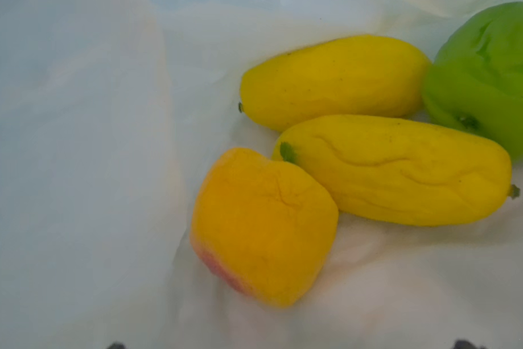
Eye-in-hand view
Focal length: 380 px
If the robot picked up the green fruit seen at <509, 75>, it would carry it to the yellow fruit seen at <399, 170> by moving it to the left in the frame.
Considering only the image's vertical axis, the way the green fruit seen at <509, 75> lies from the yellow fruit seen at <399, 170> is up.
